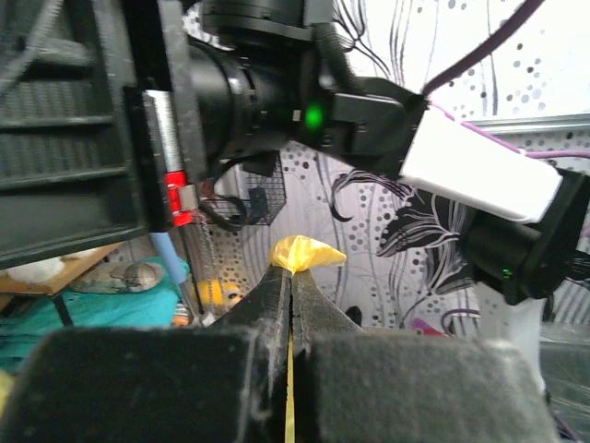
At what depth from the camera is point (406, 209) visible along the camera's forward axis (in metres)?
0.775

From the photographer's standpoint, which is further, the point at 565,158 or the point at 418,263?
the point at 418,263

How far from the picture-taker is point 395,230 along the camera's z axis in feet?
2.633

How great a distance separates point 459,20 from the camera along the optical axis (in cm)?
59.8

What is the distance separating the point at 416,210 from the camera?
0.770 metres

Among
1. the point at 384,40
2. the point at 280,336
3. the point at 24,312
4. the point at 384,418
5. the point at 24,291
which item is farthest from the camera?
the point at 384,40

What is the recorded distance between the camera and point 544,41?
1.904ft

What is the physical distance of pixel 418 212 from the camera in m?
0.772

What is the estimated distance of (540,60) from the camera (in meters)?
0.593

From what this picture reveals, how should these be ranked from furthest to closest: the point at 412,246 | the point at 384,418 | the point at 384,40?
the point at 412,246, the point at 384,40, the point at 384,418

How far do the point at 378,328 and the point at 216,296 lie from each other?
437mm

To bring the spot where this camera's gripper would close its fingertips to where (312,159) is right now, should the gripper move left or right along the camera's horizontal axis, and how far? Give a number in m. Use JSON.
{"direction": "right", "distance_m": 0.042}

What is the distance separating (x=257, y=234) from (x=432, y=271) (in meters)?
0.427

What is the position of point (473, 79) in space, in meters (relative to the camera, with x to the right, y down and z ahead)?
(0.318, -0.263, 0.632)

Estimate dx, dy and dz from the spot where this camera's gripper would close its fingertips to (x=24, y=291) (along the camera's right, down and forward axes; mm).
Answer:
(-329, 62, 284)

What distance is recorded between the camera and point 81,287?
597mm

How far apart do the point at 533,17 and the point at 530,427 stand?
745 mm

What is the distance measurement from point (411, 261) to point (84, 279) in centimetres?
66.3

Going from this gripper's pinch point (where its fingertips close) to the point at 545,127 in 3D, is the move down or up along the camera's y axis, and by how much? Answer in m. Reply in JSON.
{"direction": "up", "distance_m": 0.194}

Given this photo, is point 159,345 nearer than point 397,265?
Yes

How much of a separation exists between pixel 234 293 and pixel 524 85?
812 mm

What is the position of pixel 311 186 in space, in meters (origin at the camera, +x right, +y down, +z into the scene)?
(0.037, -0.092, 0.811)

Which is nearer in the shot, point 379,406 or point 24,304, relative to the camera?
point 379,406

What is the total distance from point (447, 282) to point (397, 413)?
0.869 metres

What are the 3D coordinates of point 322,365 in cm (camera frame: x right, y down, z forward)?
(0.3, 1.4, 3.6)

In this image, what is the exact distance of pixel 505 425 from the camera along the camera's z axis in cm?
3.0

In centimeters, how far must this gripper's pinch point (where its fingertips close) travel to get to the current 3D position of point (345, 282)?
76.7
